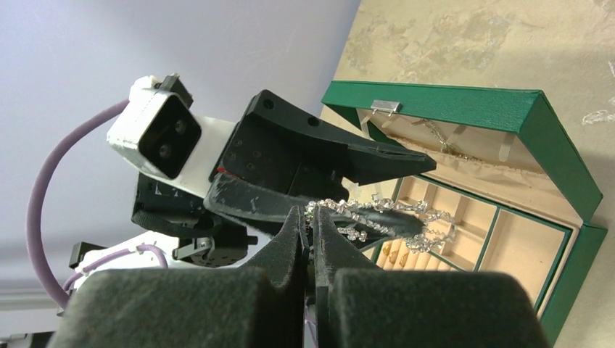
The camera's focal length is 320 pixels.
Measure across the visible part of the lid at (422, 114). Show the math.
Real span ≈ 24.7 cm
Endpoints: (329, 85), (586, 167)
Span in pixels = √((586 - 329)² + (167 - 85)²) = 270 px
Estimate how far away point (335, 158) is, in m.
0.214
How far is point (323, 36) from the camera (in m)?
0.745
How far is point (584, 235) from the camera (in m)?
0.283
